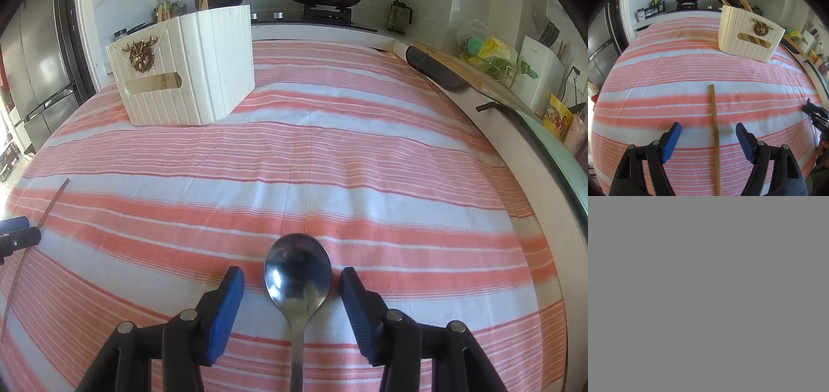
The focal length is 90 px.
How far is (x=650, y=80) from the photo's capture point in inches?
5.90

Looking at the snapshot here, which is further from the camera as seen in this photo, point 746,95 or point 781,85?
point 781,85

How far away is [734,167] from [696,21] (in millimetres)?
588

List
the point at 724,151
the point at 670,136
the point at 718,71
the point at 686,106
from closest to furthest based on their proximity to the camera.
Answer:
the point at 670,136 < the point at 724,151 < the point at 686,106 < the point at 718,71

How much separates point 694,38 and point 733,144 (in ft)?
0.951

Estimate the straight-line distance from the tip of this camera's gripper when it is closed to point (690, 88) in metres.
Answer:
0.063

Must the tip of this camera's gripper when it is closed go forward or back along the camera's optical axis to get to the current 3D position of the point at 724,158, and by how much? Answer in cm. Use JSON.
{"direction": "back", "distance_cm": 3.0}

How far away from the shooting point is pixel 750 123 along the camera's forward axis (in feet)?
0.418

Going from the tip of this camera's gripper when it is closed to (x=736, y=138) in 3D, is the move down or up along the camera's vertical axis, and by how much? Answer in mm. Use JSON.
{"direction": "down", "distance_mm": 19}

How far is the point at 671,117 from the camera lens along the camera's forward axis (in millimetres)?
121

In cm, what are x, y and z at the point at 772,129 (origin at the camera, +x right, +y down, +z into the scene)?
(10.9, 5.1, 12.3)

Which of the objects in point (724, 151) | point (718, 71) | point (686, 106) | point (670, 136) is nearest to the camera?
point (670, 136)

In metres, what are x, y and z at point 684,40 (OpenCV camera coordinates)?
(-0.068, -0.173, 0.227)

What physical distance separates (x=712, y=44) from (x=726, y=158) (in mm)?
263

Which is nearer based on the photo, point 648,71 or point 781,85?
point 648,71

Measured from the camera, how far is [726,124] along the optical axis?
4.89 inches

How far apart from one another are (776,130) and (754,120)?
0.050 metres

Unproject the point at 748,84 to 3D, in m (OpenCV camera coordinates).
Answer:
(0.077, -0.029, 0.165)

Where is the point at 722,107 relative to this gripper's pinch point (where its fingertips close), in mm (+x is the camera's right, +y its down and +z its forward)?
(22, -23, 6)

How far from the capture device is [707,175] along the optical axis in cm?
8.8

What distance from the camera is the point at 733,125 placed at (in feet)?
0.408

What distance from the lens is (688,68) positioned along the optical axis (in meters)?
0.170

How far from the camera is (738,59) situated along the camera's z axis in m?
0.202

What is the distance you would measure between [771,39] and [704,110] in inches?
8.95

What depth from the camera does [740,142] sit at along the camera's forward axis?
95 millimetres

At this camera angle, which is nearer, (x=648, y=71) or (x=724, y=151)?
(x=724, y=151)

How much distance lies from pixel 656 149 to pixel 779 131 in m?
0.183
